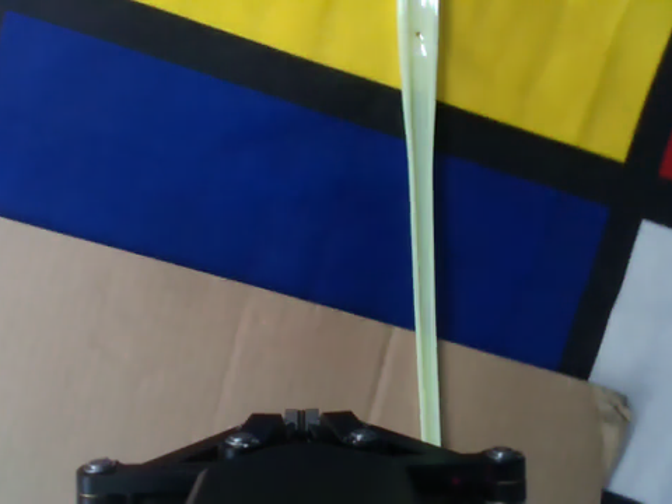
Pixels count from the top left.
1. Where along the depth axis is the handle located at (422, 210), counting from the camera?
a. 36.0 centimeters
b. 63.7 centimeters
a
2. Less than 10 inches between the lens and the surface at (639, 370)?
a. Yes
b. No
b
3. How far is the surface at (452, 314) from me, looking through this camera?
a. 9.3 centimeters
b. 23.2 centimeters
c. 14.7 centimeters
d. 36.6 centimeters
d
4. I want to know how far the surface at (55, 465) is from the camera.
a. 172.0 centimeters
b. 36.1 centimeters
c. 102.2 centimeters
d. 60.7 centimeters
b
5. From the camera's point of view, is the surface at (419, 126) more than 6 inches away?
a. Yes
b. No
a
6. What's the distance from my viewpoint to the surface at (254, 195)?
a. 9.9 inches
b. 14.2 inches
b
